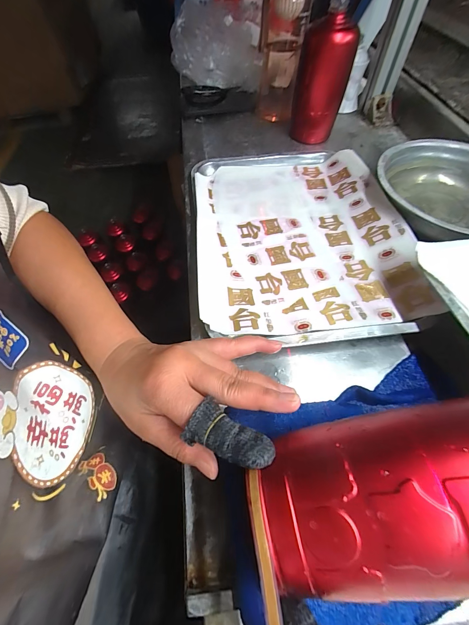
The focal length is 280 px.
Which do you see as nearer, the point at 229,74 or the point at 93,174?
the point at 229,74

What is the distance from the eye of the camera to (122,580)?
0.779 ft

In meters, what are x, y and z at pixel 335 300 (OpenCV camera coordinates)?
(0.118, -0.017, 0.337)

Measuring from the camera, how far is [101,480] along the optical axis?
0.722ft

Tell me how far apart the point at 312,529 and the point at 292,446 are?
0.135 feet

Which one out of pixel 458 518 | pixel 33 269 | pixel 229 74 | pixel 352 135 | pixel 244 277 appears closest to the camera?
pixel 458 518

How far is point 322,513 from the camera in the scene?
15.0cm

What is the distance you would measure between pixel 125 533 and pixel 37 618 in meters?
0.102

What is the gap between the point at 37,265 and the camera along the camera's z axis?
268mm

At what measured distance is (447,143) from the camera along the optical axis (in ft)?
1.377

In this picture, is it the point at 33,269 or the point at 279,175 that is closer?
the point at 33,269

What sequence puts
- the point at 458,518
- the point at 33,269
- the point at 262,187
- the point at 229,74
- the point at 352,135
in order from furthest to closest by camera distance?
the point at 229,74, the point at 352,135, the point at 262,187, the point at 33,269, the point at 458,518

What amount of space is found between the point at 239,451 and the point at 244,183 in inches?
15.71

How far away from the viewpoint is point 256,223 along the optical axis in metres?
0.399

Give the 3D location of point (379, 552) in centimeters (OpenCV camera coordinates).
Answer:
(6.6, 10.8, 14.2)

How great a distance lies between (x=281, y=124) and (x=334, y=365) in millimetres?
482

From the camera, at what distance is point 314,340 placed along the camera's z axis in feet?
0.968

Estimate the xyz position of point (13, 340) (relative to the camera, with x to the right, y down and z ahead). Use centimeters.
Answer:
(-16.7, 2.0, 20.8)

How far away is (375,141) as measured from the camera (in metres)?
0.532

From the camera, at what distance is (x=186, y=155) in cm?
48.8

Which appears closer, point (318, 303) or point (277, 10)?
point (318, 303)

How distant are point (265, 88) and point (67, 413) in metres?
0.767

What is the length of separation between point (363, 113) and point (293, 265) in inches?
17.60
